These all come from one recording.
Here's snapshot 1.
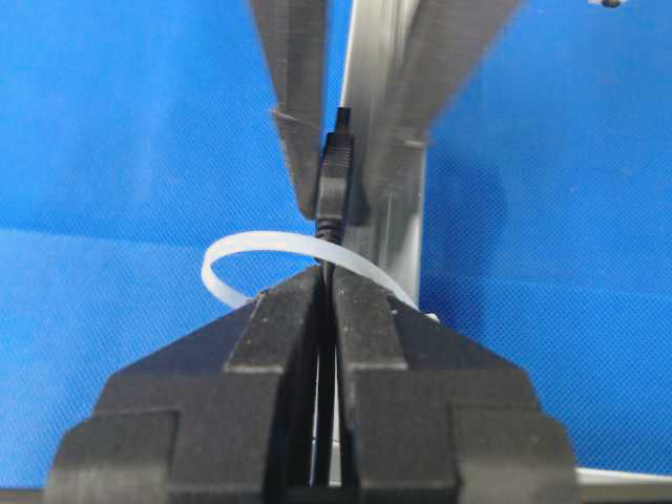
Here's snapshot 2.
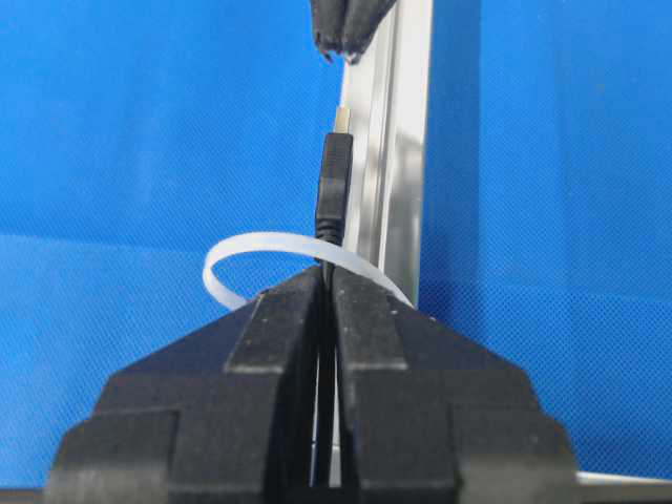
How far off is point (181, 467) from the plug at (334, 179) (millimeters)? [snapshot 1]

112

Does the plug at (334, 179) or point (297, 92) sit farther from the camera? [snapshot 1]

plug at (334, 179)

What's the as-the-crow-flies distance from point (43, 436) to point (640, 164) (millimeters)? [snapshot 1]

224

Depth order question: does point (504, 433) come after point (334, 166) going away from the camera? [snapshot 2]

no

